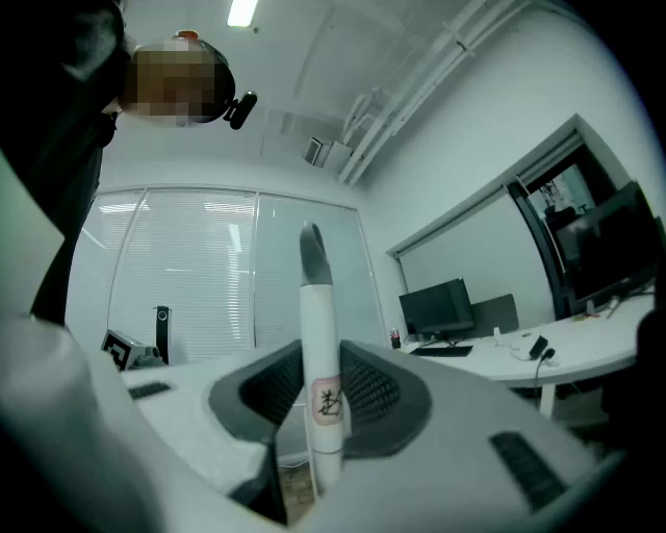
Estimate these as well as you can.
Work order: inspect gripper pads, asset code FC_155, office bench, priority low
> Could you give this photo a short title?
Gripper holding a marker-like object
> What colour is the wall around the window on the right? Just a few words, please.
White or pale grey
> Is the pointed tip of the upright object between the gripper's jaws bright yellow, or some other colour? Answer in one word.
Grey
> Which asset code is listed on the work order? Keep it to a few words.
FC_155
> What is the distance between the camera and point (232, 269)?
Its depth is about 1.09 meters.
